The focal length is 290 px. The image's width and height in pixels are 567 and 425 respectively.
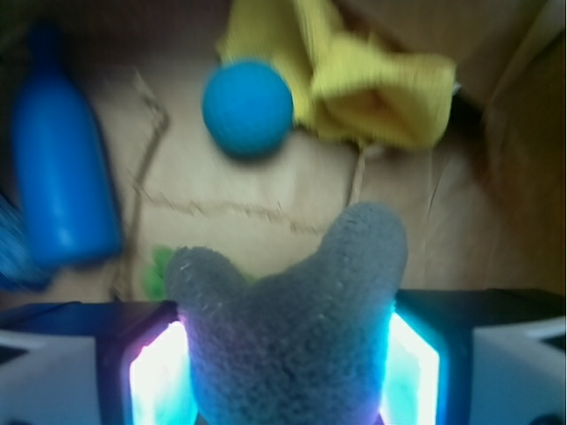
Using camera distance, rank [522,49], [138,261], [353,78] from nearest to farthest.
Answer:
[522,49] → [353,78] → [138,261]

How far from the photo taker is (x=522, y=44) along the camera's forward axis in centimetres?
8.0

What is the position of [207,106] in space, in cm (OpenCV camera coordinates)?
(-2.5, -4.5, 11.9)

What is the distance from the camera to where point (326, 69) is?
0.116 metres

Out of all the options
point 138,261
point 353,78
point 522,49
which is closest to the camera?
point 522,49

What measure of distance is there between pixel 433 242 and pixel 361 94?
9.1cm

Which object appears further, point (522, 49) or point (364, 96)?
point (364, 96)

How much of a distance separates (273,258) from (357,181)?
61 mm

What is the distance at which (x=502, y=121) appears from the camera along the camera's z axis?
109 millimetres

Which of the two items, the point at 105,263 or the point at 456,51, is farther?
the point at 105,263

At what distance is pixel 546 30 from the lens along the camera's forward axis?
6.9 centimetres

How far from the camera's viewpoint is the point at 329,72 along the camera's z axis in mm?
116

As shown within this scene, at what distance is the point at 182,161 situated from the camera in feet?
0.473

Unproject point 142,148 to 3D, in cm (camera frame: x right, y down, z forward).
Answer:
(-6.2, -3.3, 14.1)

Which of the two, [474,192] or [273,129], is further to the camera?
[474,192]

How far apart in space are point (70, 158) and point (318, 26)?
0.366 ft

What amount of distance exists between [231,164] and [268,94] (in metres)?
0.043

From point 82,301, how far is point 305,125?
0.448ft

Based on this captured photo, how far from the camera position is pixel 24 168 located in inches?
4.20

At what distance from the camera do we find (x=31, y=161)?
106 millimetres

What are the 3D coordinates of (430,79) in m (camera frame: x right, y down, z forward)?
(0.057, -0.048, 0.099)

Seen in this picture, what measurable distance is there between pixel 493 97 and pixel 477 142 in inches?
2.09

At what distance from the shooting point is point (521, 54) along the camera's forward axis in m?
0.083
